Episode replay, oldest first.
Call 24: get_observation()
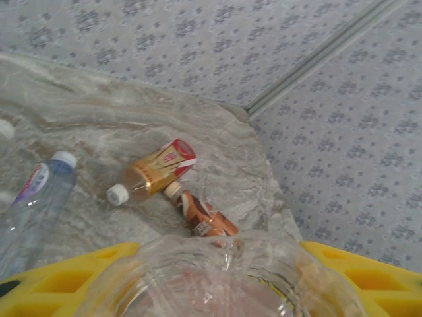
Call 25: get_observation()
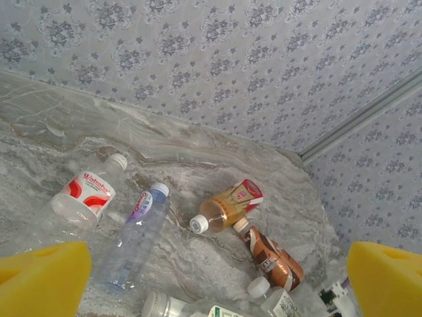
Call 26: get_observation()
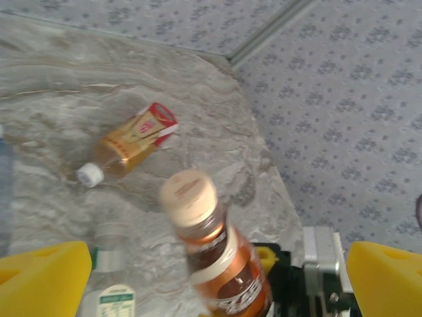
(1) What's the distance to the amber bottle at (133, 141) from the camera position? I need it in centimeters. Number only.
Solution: 38.0
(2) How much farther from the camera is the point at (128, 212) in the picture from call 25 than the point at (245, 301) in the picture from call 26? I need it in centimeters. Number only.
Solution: 23.9
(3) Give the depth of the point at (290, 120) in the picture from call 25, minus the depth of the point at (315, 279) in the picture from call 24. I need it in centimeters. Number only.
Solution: 71.5
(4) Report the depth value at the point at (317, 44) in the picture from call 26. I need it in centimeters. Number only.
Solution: 69.5
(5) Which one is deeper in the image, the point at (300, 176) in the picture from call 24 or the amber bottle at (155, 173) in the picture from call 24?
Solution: point at (300, 176) in the picture from call 24
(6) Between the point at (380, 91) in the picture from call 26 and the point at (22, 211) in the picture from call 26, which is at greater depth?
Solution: point at (380, 91) in the picture from call 26
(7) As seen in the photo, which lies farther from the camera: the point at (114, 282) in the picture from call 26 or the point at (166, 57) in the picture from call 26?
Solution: point at (166, 57) in the picture from call 26
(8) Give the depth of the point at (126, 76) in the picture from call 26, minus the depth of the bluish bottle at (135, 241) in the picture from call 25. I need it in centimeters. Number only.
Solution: 13.1
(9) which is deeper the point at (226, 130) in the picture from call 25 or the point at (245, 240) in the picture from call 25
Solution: point at (226, 130) in the picture from call 25
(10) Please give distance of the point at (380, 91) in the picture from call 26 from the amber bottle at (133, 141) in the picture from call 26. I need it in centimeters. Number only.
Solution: 59.8
